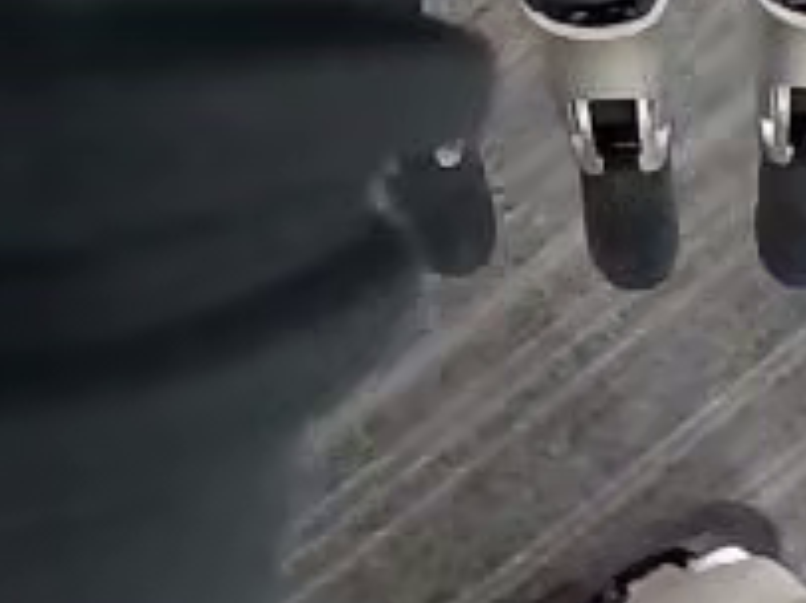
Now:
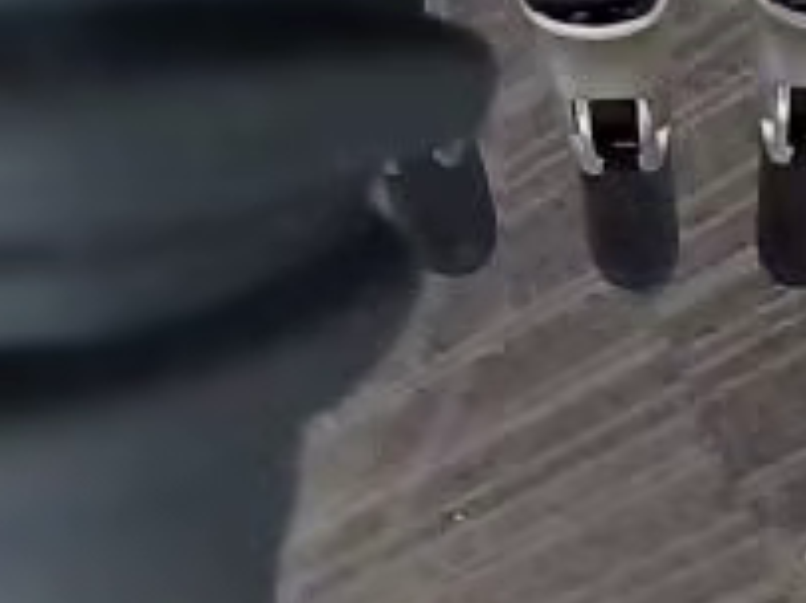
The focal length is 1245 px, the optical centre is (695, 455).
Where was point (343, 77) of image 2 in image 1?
on the gripper
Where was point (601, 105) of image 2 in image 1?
on the gripper
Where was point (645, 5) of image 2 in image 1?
on the gripper
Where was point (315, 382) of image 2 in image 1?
on the gripper
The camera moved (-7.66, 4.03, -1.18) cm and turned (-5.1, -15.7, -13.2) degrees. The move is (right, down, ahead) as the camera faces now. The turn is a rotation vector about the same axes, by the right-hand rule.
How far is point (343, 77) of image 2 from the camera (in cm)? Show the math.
In image 1: it moves with the camera, so can't triangulate
Depth ≈ 5.5 cm
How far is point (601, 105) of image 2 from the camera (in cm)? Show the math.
In image 1: it moves with the camera, so can't triangulate
Depth ≈ 17.8 cm
